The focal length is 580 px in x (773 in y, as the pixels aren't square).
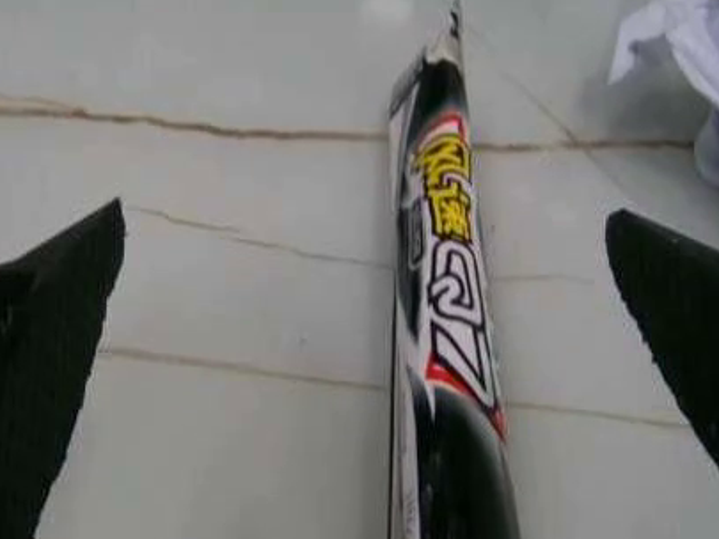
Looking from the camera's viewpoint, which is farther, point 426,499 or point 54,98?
point 54,98

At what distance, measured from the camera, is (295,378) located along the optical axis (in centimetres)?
18.6

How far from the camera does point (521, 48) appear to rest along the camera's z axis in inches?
12.36

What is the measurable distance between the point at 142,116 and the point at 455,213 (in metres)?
0.15

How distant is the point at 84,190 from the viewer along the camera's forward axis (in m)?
0.22

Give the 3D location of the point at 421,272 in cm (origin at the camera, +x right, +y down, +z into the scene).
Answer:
(1.8, 0.0, 17.8)

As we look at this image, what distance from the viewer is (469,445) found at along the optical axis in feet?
0.47

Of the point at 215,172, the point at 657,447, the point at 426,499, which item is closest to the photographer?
the point at 426,499

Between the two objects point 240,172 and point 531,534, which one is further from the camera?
point 240,172

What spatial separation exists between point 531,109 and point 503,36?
5.4 cm

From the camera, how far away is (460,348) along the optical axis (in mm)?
161

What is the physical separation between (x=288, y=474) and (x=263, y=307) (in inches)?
1.90

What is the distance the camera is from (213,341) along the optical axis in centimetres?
19.0

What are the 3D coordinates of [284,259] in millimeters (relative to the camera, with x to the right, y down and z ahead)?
(-28, -3, 213)

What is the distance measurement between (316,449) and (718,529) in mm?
115

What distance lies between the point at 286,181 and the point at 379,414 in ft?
0.29

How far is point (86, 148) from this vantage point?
23.5cm

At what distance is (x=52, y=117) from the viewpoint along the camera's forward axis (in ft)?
0.80

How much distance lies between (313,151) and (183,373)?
0.323 ft

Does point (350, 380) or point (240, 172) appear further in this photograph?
point (240, 172)

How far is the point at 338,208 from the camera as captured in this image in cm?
23.1

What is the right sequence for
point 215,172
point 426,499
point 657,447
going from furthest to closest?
point 215,172
point 657,447
point 426,499

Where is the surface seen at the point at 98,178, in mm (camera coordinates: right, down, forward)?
(-107, -28, 226)
